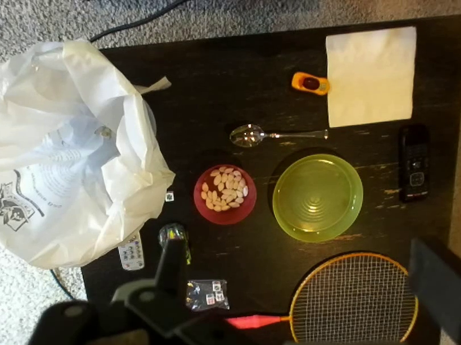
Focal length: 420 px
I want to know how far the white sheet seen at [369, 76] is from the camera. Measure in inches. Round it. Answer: I'd say 31 in.
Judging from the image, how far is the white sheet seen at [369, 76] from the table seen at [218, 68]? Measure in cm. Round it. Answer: Straight line: 28 cm.
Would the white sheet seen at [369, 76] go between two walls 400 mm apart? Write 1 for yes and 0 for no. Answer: 1
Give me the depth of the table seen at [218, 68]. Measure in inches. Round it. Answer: 30 in or so.
